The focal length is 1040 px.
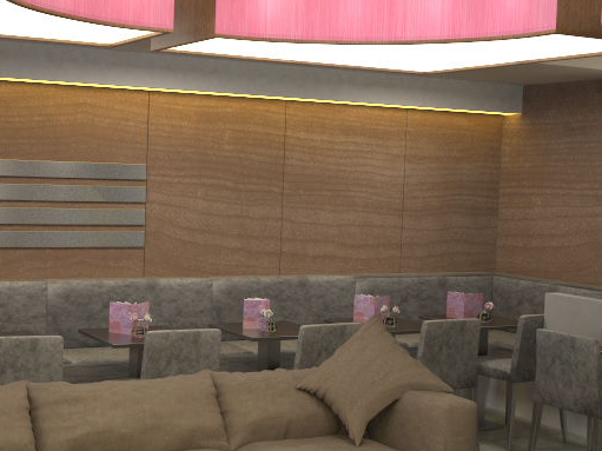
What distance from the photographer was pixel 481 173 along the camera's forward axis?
764 centimetres

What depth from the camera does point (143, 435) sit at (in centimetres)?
394

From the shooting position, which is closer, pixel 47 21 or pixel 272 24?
pixel 47 21

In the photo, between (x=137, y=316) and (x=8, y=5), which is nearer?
(x=8, y=5)

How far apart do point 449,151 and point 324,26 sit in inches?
174

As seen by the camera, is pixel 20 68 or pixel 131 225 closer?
pixel 20 68

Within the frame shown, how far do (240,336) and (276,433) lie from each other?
1.24m

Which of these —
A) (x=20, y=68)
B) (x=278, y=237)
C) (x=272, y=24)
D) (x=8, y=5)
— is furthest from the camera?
(x=278, y=237)

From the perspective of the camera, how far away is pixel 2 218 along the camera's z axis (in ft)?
19.0

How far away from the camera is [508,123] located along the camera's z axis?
767cm

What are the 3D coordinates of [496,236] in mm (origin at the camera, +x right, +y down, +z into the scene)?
(1407, 78, 7752)

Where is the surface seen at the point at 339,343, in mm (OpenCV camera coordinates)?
(191, 591, 5269)

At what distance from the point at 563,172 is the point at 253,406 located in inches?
147

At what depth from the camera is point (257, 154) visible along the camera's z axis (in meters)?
6.65

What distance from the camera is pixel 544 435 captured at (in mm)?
6377

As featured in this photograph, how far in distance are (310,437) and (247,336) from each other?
1132 millimetres

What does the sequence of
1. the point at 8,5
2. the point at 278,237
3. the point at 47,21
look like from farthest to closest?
the point at 278,237
the point at 47,21
the point at 8,5

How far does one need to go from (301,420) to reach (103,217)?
231cm

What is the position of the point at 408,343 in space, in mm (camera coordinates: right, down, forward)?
(670, 745, 6687)

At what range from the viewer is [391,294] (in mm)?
7061

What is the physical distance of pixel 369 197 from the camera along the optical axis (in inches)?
281

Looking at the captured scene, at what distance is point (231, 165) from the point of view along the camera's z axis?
6560 millimetres

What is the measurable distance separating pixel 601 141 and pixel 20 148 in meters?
3.69
